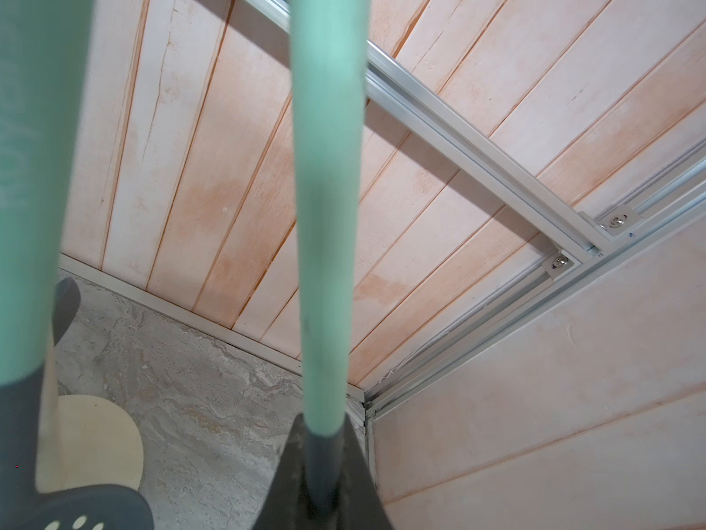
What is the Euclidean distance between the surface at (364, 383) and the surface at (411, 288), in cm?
21.3 centimeters
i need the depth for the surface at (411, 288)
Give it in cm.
41.6 centimeters
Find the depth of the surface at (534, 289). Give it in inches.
14.6 inches
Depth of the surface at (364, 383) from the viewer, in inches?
21.0 inches
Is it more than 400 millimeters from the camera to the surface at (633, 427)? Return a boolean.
false
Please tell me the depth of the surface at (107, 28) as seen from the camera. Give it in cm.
24.6 centimeters
